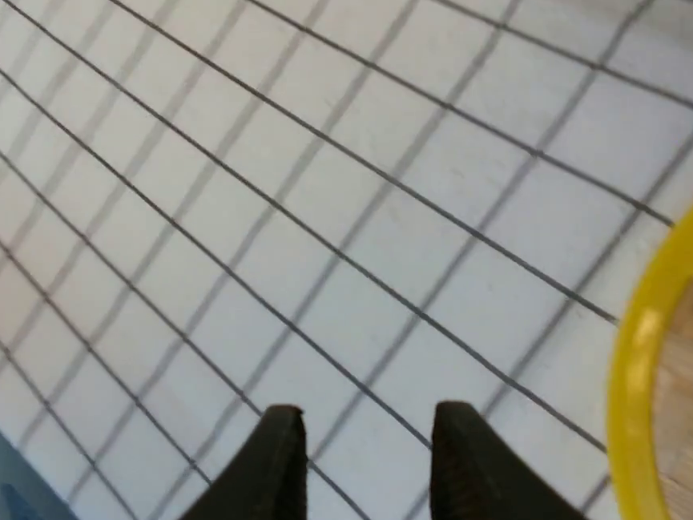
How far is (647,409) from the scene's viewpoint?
24.0 centimetres

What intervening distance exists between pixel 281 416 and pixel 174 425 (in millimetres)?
260

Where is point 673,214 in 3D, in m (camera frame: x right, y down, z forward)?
(0.116, -0.016, 0.260)

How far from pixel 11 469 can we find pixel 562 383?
31.1 centimetres

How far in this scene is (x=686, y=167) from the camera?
26.2cm

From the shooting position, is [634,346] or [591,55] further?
[591,55]

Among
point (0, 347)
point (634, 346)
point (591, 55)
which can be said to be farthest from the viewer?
point (0, 347)

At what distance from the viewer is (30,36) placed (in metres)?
0.482

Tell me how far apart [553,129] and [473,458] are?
8.69 inches

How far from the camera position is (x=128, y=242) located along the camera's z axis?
39.3 centimetres

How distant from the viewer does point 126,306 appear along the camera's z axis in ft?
1.258

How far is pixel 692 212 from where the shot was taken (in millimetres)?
248

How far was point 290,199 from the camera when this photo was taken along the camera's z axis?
346mm

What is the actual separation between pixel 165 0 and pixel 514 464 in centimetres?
40.0

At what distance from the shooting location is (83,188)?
420 mm

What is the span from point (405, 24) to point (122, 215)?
0.599 ft

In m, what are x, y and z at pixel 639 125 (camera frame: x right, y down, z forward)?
(0.109, -0.050, 0.274)

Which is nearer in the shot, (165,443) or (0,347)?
(165,443)

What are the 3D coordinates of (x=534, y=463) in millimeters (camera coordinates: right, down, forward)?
(69, 74, 265)

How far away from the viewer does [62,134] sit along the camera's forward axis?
0.441 m

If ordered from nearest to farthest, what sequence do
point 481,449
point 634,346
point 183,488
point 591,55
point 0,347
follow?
1. point 481,449
2. point 634,346
3. point 591,55
4. point 183,488
5. point 0,347

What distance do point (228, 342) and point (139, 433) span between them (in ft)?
0.221

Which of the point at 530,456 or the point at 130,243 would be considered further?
the point at 130,243
